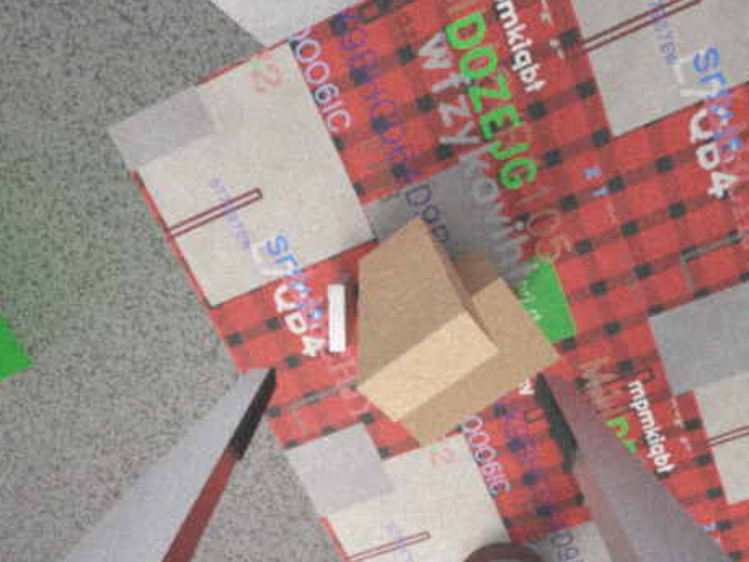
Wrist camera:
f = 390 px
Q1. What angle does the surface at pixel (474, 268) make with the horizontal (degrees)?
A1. 90°

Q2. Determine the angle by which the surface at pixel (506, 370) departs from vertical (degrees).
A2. 90°

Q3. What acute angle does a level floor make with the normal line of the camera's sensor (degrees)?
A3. 73°

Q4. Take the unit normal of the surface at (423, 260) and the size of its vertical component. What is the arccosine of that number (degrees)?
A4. 77°

